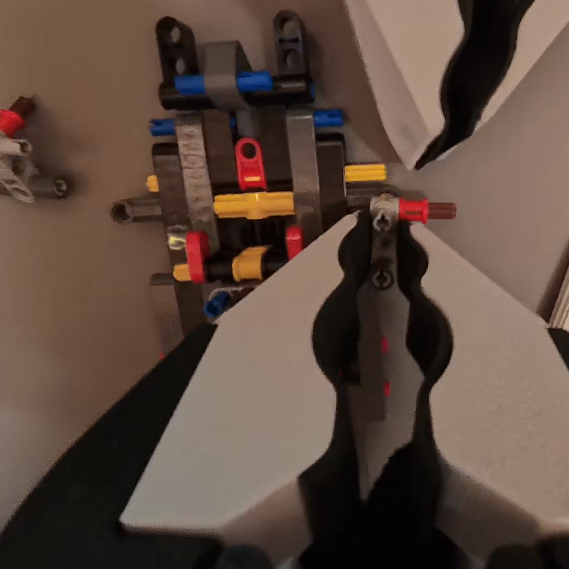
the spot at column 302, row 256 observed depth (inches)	4.6
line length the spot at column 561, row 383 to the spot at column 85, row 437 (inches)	2.8
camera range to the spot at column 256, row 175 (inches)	6.1
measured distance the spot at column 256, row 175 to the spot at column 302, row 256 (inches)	1.9
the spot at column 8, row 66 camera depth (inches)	7.1
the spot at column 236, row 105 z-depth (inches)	5.8
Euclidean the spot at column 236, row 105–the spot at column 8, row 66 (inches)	3.1
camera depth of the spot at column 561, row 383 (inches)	3.0
